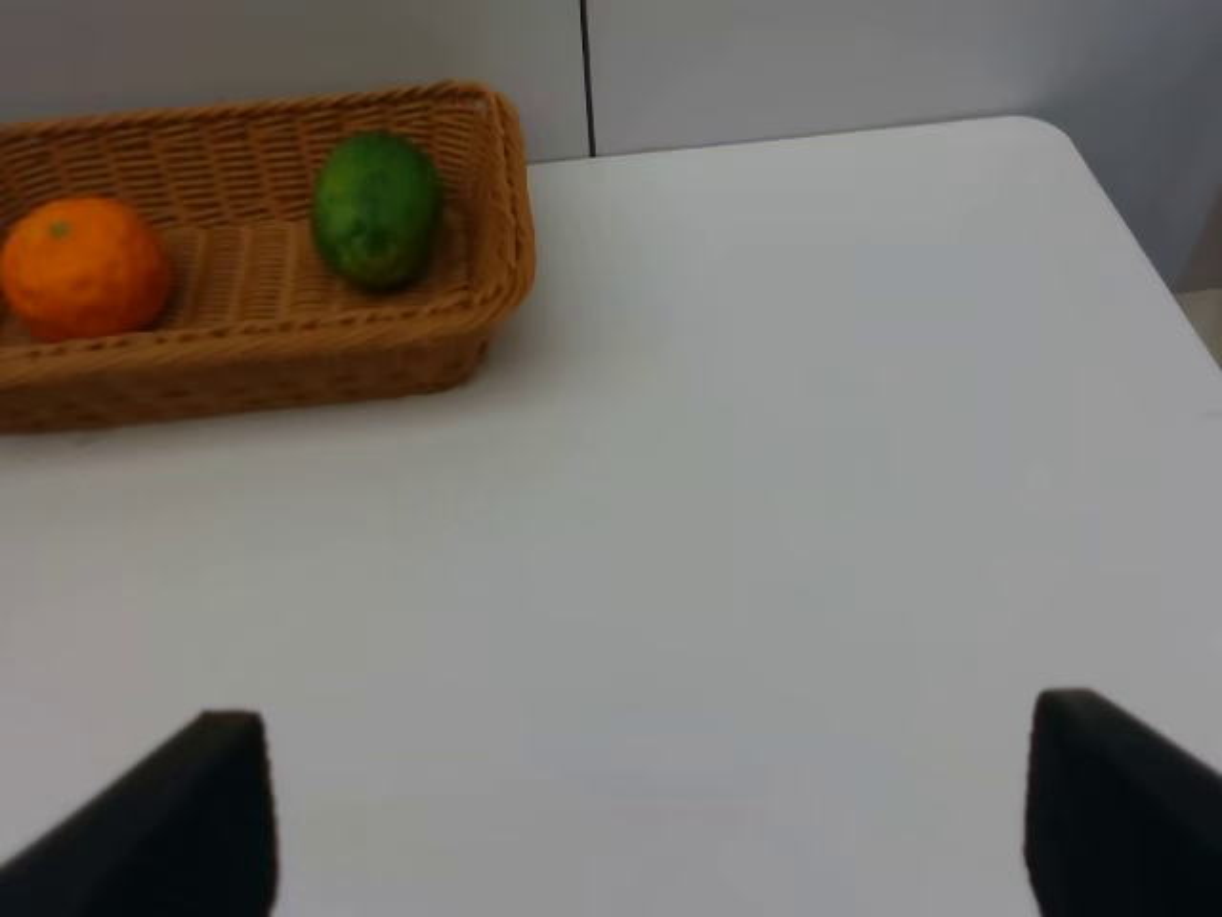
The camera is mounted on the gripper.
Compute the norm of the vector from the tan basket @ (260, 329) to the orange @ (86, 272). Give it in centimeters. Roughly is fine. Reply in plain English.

Roughly 9 centimeters.

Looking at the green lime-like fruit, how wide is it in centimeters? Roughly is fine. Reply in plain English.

5 centimeters

